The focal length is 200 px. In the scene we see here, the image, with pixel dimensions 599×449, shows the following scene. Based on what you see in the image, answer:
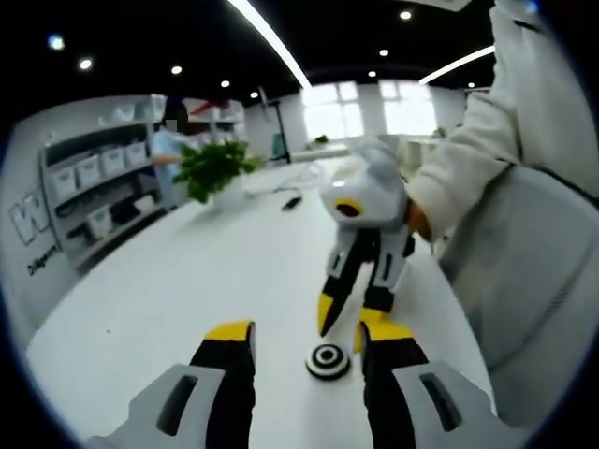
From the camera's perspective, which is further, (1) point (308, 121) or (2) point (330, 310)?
(1) point (308, 121)

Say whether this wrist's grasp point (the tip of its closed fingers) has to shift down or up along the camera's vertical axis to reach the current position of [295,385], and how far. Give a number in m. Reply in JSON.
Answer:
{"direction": "down", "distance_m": 0.095}

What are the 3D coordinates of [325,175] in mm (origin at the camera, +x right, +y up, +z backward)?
(112, 298, -1052)

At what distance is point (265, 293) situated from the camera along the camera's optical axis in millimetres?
293

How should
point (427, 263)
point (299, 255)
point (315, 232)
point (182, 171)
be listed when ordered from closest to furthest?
point (427, 263) < point (299, 255) < point (315, 232) < point (182, 171)

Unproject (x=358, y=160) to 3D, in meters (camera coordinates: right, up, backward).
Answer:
(0.049, 0.063, -0.169)

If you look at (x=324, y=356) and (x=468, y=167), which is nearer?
(x=324, y=356)

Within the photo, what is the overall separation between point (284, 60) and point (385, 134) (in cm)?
310.1

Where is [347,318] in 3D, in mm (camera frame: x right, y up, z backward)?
(53, -109, -225)

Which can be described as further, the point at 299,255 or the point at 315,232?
the point at 315,232

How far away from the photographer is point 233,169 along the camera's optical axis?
0.680m

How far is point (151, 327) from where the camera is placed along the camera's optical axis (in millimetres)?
231

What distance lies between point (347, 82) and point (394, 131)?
1.765 meters

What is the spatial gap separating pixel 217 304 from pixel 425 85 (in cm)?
611.4

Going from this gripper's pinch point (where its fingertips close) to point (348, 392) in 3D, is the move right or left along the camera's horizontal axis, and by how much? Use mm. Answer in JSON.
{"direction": "right", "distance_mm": 38}

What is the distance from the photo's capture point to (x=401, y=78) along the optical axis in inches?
140.48

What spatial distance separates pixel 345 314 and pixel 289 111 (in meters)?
5.495

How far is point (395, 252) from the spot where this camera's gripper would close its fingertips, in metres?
0.109

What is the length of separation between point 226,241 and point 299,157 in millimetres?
2998

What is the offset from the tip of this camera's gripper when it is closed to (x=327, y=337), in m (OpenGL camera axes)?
(0.022, -0.064, -0.089)

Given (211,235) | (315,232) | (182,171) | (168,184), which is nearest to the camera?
(315,232)

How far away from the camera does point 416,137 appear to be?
4.237 m

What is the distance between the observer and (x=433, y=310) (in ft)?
0.650

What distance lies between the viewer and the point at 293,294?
11.11 inches

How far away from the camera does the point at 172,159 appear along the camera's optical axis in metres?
1.197

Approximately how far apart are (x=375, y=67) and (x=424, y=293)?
16.321 ft

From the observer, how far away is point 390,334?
0.081 m
